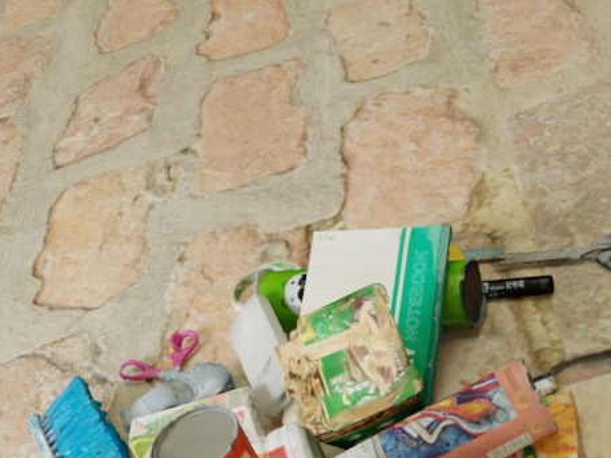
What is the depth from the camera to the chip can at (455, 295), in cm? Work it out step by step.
Edges: (232, 292), (484, 288)
Actual span parallel to the image plane ≈ 25.8 cm
Span in the image = √((484 - 232)² + (292 - 288)²) = 252 px
Focal length ≈ 1220 px
Distance from the camera = focal length × actual span / span in the image = 1220 × 25.8 / 252 = 124.9 cm
